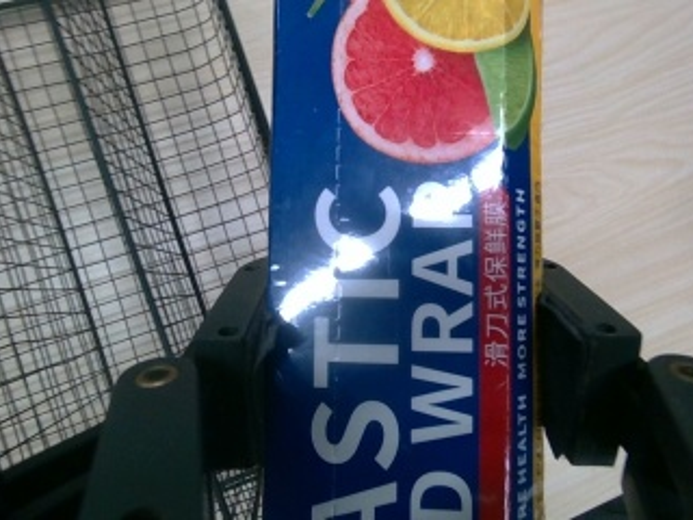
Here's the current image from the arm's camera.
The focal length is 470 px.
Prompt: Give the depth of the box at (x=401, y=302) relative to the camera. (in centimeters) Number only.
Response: 8.0

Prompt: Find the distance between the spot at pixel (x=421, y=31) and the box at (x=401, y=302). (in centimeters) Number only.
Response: 4.8

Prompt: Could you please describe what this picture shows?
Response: A black gripper is holding a blue box of plastic food wrap with citrus fruit pictured on it, above a light wood-grain surface with a dark wire mesh basket to the left.

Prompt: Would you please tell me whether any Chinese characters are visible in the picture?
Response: Yes, there are.

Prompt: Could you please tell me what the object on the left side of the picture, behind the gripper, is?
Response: A dark wire mesh basket.

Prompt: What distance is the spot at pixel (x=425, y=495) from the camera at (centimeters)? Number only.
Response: 7.7

